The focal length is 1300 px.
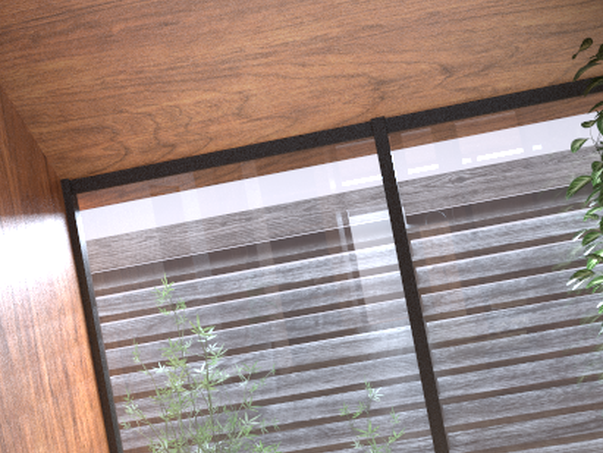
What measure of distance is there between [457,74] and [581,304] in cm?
93

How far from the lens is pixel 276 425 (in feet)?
15.7

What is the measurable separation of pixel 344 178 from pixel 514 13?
0.88 metres

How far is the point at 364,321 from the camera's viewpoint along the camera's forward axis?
188 inches

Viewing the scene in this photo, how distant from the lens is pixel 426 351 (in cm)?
471

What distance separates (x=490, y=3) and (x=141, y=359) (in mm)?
1815

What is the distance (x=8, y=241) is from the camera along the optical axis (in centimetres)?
406

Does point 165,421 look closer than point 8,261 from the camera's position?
No

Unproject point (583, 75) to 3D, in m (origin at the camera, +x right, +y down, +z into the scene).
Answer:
(0.98, -0.53, 4.64)

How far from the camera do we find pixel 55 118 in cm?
448

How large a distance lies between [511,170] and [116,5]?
157 cm

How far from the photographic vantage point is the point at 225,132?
4.68m

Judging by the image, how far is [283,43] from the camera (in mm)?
4277

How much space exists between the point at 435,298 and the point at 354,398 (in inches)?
18.3

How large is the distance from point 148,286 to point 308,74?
1.03 metres

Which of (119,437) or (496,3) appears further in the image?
(119,437)

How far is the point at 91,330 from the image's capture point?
4.82 m

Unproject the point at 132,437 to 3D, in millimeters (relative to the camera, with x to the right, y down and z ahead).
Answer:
(-630, 787, 4845)

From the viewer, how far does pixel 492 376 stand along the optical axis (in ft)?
15.5

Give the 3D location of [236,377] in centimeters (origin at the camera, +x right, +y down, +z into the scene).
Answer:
(-24, 56, 481)

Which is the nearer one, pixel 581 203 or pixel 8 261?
pixel 8 261
